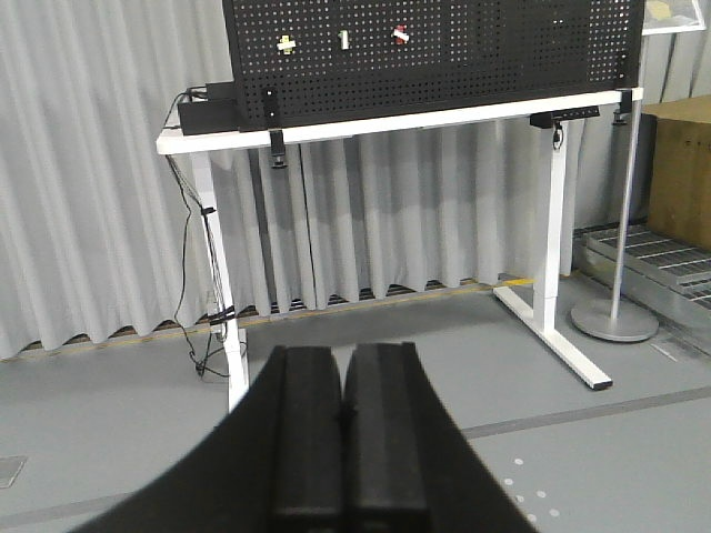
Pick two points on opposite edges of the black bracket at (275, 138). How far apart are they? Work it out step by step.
Actual size ~ 17.7 cm
Edges: (268, 87), (280, 168)
Apparent size = sqrt((280 - 268)**2 + (168 - 87)**2) = 82 px
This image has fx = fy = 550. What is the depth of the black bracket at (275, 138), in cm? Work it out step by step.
Distance = focal length * actual size / apparent size = 550 * 17.7 / 82 = 118.7 cm
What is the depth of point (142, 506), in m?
0.064
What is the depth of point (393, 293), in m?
2.225
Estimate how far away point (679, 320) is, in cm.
182.9
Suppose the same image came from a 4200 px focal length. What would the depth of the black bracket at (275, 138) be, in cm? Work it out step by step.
Distance = focal length * actual size / apparent size = 4200 * 17.7 / 82 = 906.6 cm
